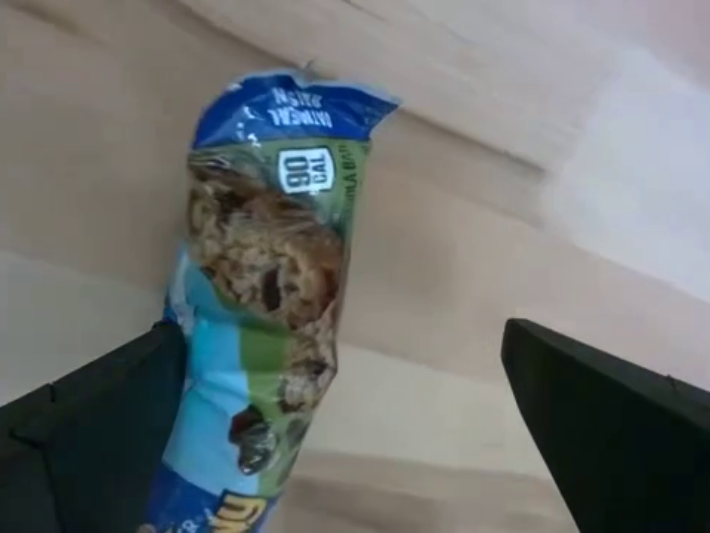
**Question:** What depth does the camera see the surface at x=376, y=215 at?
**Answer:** 10.8 centimeters

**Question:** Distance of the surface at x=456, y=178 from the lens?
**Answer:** 10.9 centimeters

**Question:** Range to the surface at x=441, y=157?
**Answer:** 10.6 centimeters

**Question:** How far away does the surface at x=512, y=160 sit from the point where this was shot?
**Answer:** 11.1 centimeters

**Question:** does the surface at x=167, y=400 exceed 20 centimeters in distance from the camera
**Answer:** No

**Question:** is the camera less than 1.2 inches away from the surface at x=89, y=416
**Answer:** No

